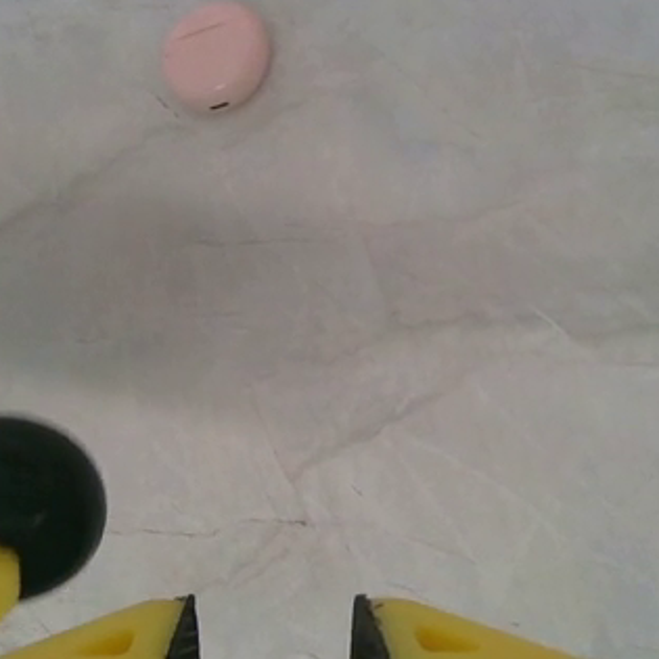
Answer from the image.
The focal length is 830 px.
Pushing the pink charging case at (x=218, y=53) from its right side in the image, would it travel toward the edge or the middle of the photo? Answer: the edge
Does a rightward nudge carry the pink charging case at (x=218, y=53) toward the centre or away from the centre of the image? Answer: toward the centre
